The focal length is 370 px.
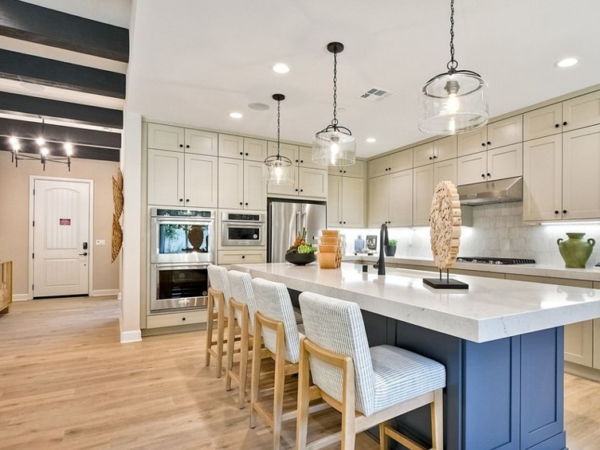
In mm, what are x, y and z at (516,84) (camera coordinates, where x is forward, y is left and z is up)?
(3076, -1886, 1214)

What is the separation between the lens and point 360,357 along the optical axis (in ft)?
4.37

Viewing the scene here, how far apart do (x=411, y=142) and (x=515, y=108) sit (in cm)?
155

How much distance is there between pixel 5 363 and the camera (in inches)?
144

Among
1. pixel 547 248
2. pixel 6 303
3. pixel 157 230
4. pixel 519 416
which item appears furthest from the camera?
pixel 6 303

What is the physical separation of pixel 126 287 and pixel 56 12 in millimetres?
2651

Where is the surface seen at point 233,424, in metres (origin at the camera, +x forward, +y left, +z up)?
(2.29, 0.40, -1.22)

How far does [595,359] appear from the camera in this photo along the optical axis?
8.76 feet

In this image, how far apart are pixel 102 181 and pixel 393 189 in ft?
19.2

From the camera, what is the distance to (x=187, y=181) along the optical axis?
4.72 metres

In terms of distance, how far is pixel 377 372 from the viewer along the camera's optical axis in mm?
1461

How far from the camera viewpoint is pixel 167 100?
3920mm

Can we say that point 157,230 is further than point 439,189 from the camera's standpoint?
Yes

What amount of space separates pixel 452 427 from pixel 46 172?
8.29m

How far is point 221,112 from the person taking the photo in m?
4.20

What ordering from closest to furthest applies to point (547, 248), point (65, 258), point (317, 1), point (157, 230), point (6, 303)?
point (317, 1), point (547, 248), point (157, 230), point (6, 303), point (65, 258)

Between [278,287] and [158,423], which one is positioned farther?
[158,423]

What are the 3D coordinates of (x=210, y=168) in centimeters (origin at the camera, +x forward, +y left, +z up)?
(483, 109, 70)

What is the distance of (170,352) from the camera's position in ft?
12.7

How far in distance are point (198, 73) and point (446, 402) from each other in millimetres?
3017

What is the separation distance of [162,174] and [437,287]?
147 inches

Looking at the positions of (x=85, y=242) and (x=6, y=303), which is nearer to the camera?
(x=6, y=303)

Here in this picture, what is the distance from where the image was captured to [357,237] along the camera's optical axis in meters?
6.24
